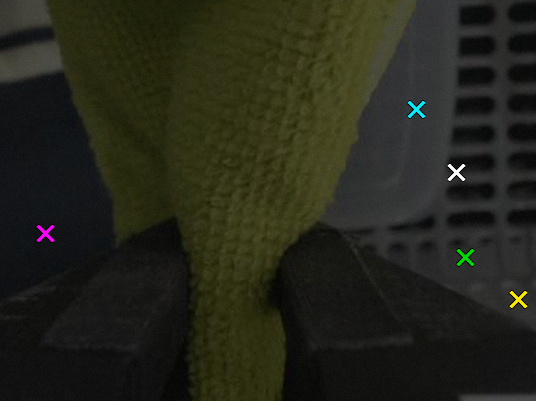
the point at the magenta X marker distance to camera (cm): 35
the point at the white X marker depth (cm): 44
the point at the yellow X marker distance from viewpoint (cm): 42
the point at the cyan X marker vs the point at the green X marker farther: point at the green X marker
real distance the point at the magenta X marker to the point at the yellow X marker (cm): 21
